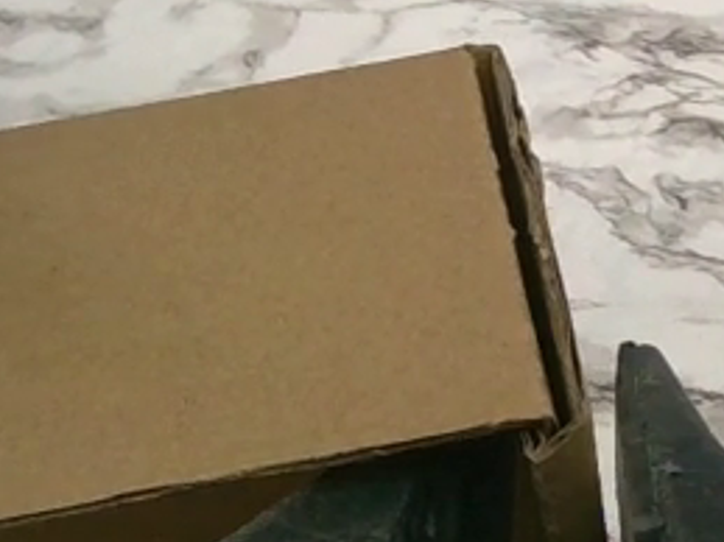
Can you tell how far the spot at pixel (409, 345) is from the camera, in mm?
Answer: Approximately 104 millimeters.
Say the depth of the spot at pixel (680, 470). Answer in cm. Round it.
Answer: 10 centimeters.
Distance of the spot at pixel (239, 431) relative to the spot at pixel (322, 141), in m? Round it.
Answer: I'd say 0.04 meters.
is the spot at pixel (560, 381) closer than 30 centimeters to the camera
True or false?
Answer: true
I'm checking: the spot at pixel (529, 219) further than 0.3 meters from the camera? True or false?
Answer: false
